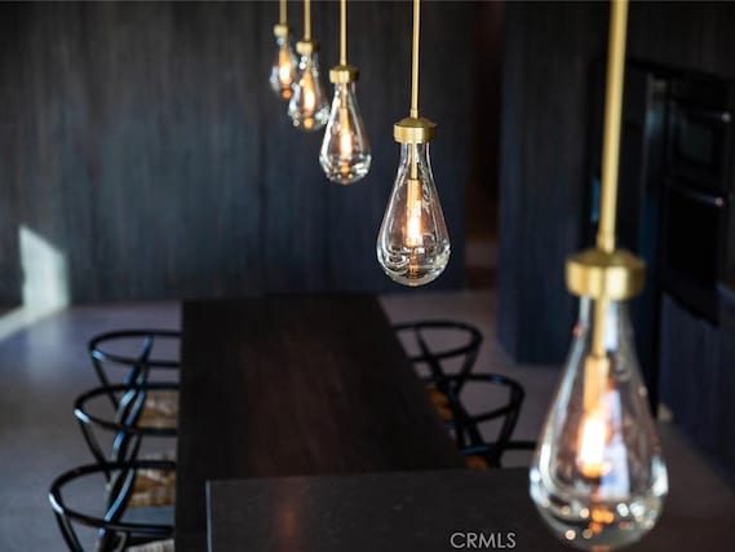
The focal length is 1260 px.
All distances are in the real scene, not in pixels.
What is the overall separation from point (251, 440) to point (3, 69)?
4.93 meters

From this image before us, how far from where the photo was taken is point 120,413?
16.7ft

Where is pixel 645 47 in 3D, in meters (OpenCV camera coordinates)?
(1.46, -1.20, 6.64)

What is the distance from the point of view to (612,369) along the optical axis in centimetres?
121

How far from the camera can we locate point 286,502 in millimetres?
3108

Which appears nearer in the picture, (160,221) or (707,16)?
(707,16)

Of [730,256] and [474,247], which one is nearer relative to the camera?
[730,256]

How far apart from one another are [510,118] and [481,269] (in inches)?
98.2

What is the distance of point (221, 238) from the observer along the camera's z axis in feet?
28.0

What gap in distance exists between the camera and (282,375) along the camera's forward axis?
14.9 feet

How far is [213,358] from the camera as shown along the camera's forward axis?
4773 mm

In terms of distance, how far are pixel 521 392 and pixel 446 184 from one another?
3978 millimetres

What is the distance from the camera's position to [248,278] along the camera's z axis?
860cm

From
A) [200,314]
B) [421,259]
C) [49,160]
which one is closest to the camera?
[421,259]

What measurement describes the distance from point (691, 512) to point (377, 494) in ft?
8.41

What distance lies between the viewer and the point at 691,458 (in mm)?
5889

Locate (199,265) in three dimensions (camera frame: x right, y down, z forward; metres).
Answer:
(-1.13, -0.07, 8.54)

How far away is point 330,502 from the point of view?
10.2ft

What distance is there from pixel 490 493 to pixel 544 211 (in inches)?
161

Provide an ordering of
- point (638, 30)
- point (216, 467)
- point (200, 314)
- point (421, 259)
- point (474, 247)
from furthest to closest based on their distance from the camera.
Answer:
point (474, 247), point (638, 30), point (200, 314), point (216, 467), point (421, 259)

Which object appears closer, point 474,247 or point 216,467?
point 216,467

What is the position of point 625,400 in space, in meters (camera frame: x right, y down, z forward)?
(0.25, 0.12, 1.21)

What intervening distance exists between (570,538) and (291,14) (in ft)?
24.0
